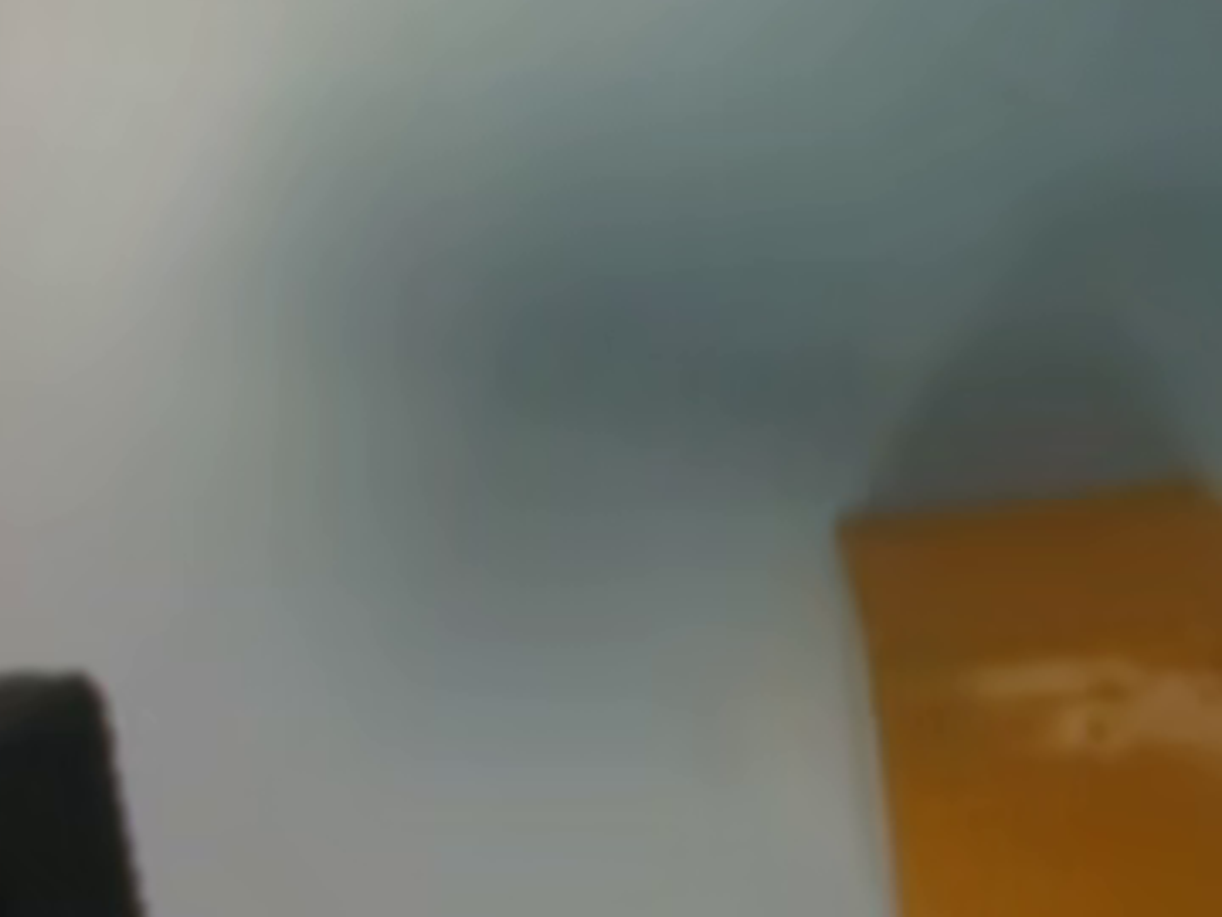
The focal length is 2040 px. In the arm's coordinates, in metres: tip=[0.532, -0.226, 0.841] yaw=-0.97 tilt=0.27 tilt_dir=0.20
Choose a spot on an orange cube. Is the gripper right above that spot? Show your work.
Orange cube: at (1108, 748)
Spot straight below the gripper: (809, 420)
Gap right in the image ≈ 0.022 m
Gap up in the image ≈ -0.020 m
Image right, in the arm's axes = (cos(yaw), sin(yaw)) = (cos(-0.97), sin(-0.97)) = (0.565, -0.825)
Image up, in the arm's axes = (-sin(yaw), cos(yaw)) = (0.825, 0.565)
Move = gap right * image right + gap up * image up = 0.022 * (0.565, -0.825) + (-0.020) * (0.825, 0.565) = (-0.004, -0.029) m
Target = tip + move = (0.532, -0.226) + (-0.004, -0.029) = (0.528, -0.255) m
Distance to move = sqrt((-0.004)^2 + (-0.029)^2) = 0.029 m
Lined up (within 0.02 m)? 0.029 >= 0.02, so no
